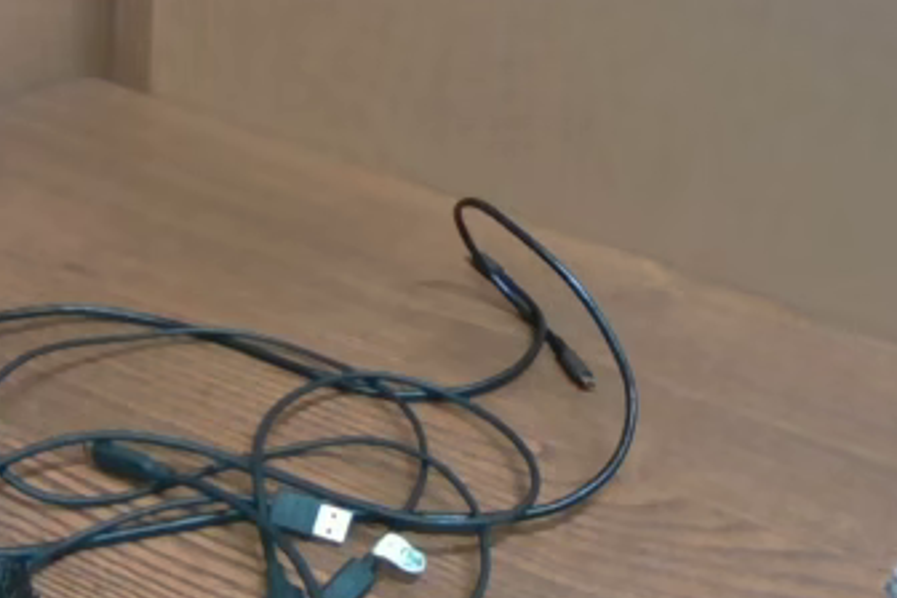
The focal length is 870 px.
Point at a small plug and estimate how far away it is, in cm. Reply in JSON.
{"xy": [300, 513], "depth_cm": 33.1}
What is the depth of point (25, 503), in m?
0.318
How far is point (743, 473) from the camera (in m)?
0.428
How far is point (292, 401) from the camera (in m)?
0.397
